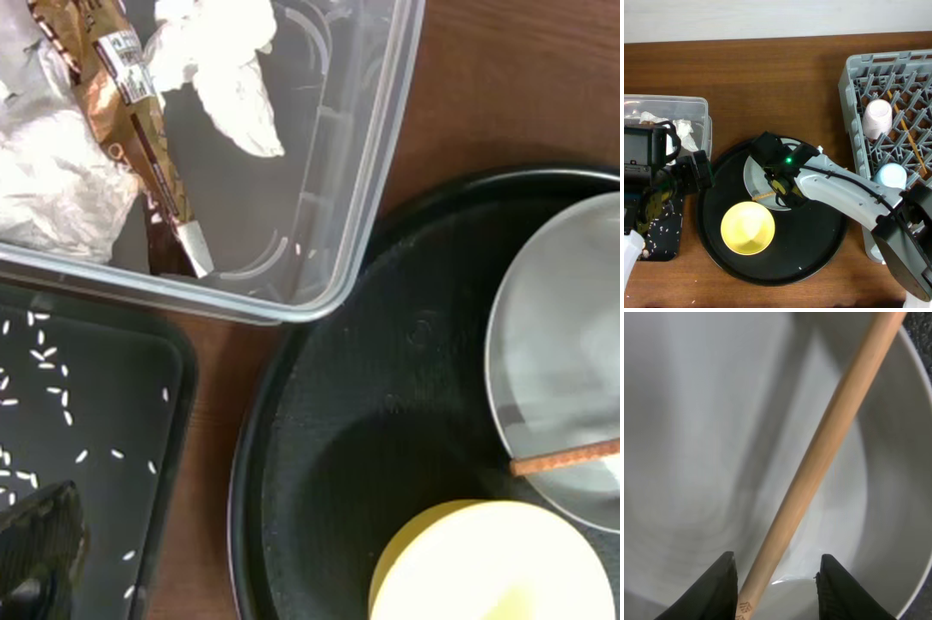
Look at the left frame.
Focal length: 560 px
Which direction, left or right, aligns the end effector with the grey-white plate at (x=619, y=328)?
My answer: right.
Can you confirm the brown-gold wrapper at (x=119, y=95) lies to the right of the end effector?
nope
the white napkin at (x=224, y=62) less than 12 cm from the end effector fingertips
nope
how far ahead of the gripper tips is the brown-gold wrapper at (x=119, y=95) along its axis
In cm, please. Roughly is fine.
Looks like 18 cm.
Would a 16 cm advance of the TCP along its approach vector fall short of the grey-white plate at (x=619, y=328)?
yep
